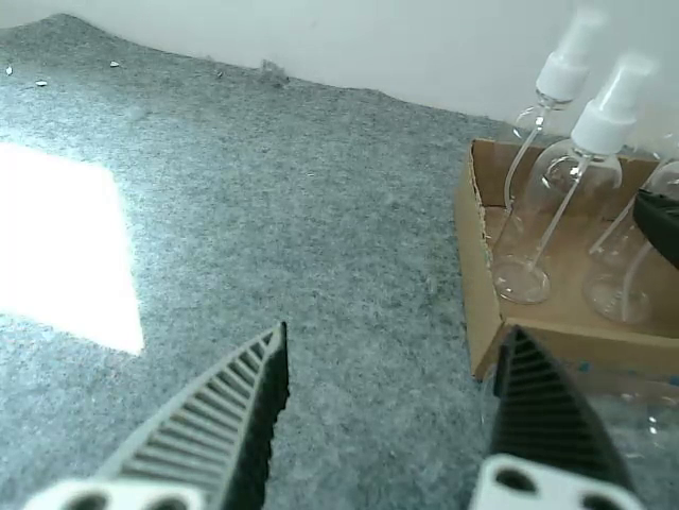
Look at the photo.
Question: Pixel column 238, row 259 — depth? Write numbers in words.
Answer: three hundred two millimetres

Question: Pixel column 480, row 73 — depth? Write numbers in words.
Answer: four hundred thirty-six millimetres

Question: Pixel column 53, row 184 — depth? Write numbers in words.
Answer: three hundred thirty-nine millimetres

Question: Pixel column 231, row 159 — depth? Write numbers in words.
Answer: three hundred seventy-seven millimetres

